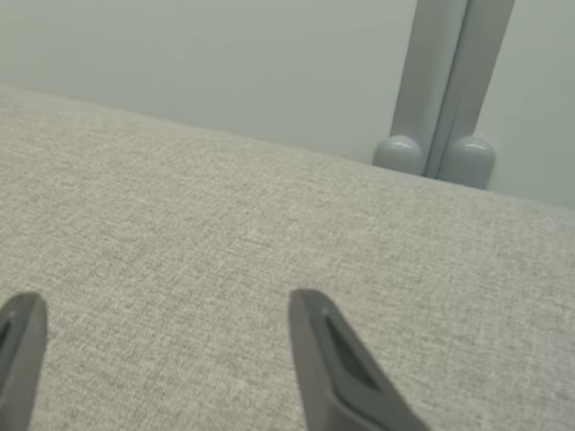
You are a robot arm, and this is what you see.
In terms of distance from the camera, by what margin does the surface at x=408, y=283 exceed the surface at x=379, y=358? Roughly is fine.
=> 31 millimeters.
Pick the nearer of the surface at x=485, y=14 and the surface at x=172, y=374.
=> The surface at x=172, y=374.
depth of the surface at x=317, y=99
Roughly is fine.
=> 568 millimeters.
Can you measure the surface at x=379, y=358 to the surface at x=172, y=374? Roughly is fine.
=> 50 millimeters.
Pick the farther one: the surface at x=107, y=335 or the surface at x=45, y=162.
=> The surface at x=45, y=162.
